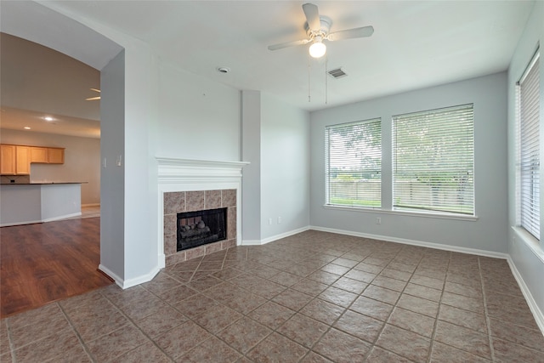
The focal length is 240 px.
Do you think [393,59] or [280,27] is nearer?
[280,27]

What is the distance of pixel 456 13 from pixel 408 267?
2.89 metres

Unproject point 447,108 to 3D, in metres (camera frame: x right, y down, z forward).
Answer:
(2.88, -1.20, 3.95)

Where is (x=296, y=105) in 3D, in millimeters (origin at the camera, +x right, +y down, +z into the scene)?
(516, -1612, 5133)

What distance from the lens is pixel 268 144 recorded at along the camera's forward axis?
4457 millimetres

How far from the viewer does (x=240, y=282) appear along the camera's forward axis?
273 centimetres

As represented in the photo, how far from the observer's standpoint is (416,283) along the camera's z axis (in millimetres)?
2727

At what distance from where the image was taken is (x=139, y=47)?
8.86 feet

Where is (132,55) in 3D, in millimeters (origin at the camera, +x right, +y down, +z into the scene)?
(-1529, -1376, 2635)

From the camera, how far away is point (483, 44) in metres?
2.79

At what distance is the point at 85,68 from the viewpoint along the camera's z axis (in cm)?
368

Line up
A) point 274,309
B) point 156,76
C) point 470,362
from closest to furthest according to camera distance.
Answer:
point 470,362, point 274,309, point 156,76

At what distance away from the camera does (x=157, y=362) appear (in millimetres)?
1545

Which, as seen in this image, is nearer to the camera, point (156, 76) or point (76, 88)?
point (156, 76)

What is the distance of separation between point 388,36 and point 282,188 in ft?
9.73

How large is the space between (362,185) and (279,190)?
5.62 ft

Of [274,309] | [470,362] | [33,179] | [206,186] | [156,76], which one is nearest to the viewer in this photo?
[470,362]

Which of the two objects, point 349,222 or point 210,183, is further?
point 349,222

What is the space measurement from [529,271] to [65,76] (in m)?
6.63

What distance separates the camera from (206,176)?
3746 mm

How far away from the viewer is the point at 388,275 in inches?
117

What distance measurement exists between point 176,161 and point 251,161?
1404 millimetres

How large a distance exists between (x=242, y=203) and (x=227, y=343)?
2670 millimetres
